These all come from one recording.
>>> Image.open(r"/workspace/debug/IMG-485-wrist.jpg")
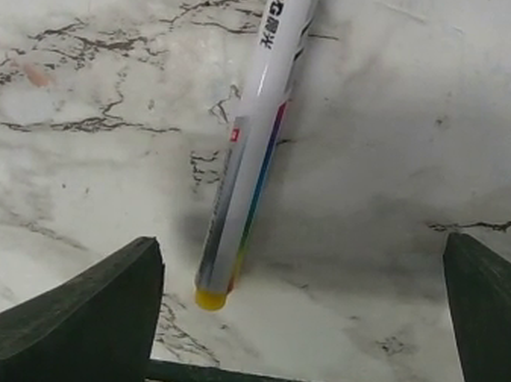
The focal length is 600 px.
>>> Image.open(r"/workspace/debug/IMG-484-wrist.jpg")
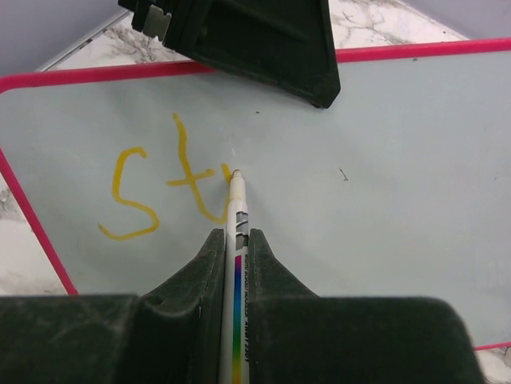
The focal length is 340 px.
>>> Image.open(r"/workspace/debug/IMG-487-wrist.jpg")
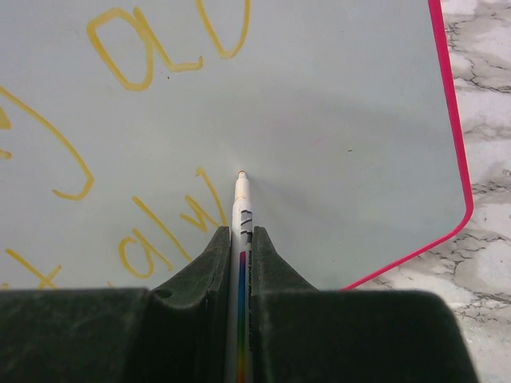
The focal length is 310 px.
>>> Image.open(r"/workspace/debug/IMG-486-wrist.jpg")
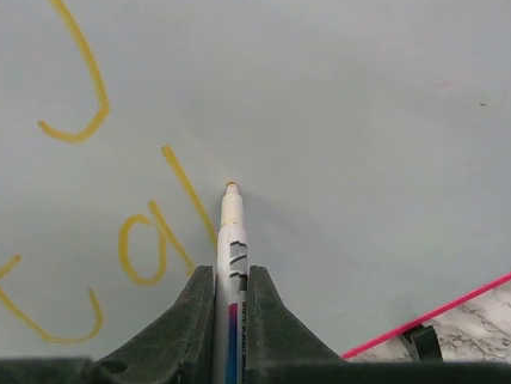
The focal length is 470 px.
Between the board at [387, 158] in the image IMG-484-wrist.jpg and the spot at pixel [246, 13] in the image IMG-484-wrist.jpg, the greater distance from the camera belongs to the board at [387, 158] in the image IMG-484-wrist.jpg.
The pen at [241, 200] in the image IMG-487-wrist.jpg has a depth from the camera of 16.0 cm.
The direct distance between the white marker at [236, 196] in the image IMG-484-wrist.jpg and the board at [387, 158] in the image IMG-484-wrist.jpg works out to 8.8 cm.
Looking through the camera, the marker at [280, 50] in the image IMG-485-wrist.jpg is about 13.1 cm away.
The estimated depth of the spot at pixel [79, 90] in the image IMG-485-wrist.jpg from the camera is 15.1 cm.
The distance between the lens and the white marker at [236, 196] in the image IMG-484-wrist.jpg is 16.3 cm.
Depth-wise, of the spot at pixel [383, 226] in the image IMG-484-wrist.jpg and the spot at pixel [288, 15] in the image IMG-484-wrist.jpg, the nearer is the spot at pixel [288, 15] in the image IMG-484-wrist.jpg.
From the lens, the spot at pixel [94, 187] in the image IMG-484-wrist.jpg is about 16.3 cm away.
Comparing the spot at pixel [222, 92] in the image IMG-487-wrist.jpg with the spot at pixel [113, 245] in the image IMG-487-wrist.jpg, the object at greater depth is the spot at pixel [113, 245] in the image IMG-487-wrist.jpg.
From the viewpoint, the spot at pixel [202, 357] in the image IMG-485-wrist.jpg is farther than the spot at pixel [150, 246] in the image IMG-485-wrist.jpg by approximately 4.3 cm.
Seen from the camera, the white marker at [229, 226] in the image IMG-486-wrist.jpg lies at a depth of 15.9 cm.
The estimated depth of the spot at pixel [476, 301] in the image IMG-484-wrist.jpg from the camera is 28.3 cm.
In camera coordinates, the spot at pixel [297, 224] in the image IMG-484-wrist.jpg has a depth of 20.1 cm.
